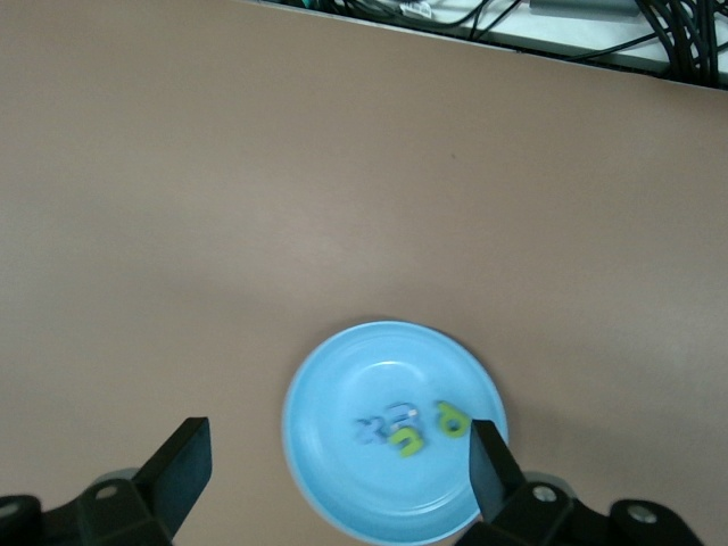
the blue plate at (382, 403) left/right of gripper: right
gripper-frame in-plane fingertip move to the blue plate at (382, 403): right: 0.9 inches, down: 3.0 inches
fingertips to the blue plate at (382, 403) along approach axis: 9.5 inches
